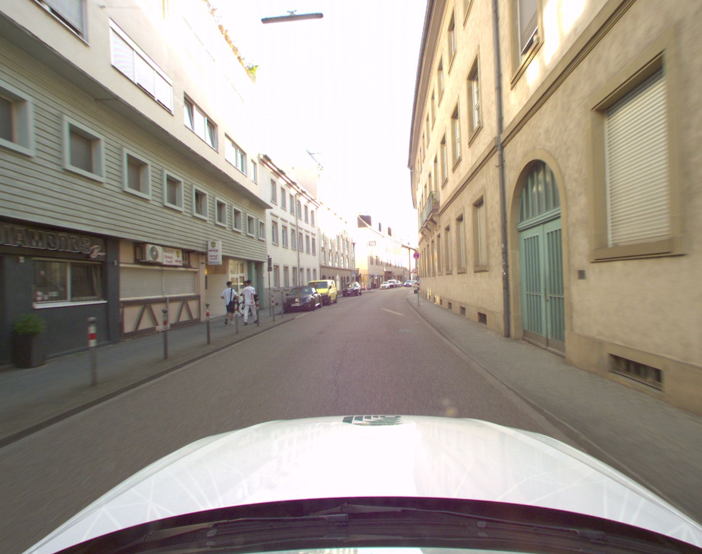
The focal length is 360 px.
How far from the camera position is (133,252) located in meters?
11.0

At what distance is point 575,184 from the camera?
563 cm

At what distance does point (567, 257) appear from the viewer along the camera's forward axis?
19.5 ft

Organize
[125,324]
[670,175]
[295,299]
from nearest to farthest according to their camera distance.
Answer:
1. [670,175]
2. [125,324]
3. [295,299]

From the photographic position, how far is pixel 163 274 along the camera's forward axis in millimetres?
12620

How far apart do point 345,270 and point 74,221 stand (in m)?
43.6

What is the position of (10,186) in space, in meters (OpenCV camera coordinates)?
(-6.45, -1.70, 7.10)

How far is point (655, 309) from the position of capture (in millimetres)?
4001

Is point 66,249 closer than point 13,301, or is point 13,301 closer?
point 13,301

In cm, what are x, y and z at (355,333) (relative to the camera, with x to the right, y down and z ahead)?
(17, 165, 1049)

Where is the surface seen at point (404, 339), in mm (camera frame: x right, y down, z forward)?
(1428, 1620, 9279)

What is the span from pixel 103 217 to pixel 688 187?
11493 millimetres

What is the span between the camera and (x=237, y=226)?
1884 cm

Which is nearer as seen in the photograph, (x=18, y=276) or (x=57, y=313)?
(x=18, y=276)

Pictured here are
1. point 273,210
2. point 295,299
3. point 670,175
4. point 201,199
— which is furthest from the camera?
point 273,210

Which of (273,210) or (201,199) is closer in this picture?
(201,199)

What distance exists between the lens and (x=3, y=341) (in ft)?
23.8

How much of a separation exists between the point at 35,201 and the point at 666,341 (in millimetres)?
10890

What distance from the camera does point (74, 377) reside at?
645cm

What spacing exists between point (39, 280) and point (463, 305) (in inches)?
490

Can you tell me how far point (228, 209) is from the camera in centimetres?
1747

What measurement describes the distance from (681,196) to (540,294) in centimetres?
424

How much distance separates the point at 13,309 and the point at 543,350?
1071 cm
